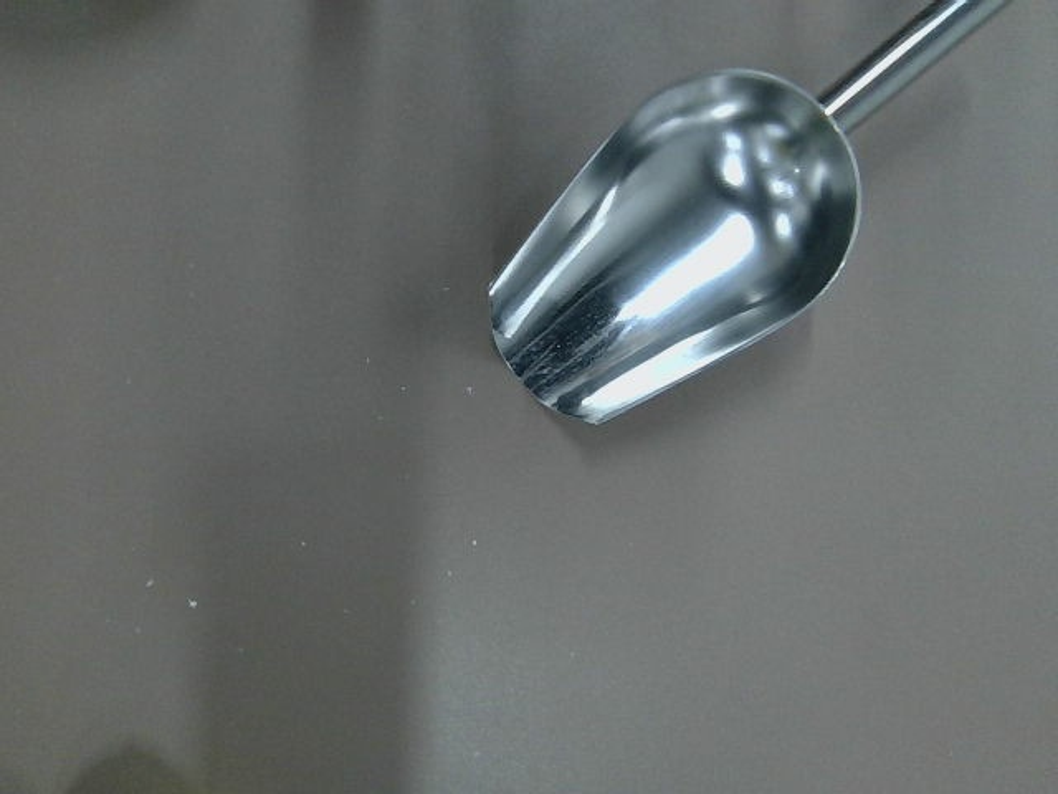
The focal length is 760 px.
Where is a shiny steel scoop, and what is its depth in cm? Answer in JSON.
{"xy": [678, 248], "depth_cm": 29.5}
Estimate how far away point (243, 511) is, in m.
0.314
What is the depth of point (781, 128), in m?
0.286
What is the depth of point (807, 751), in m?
0.316
